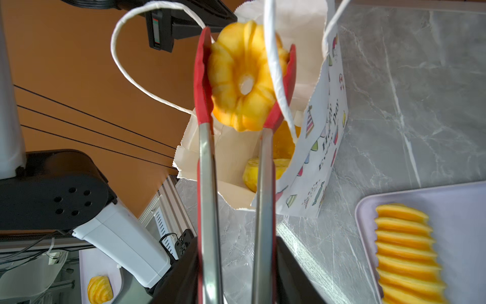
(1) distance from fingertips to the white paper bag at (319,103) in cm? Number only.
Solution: 12.6
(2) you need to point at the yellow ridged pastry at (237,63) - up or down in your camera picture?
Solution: up
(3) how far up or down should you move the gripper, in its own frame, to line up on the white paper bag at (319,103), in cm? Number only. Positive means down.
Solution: -5.3
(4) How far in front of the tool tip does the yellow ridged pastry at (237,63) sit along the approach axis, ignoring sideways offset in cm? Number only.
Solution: 6.5
